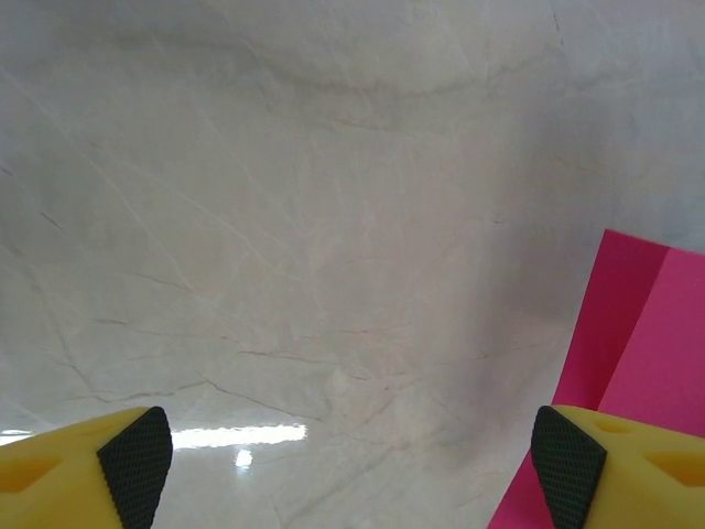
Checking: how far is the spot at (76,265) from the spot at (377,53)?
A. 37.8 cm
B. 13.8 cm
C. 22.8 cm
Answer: B
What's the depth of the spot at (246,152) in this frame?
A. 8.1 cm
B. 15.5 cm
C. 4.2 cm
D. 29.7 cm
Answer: B
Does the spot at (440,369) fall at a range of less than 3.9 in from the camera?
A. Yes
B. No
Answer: B
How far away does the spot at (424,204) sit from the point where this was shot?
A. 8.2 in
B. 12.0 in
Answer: A
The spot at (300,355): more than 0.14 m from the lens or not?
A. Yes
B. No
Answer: A
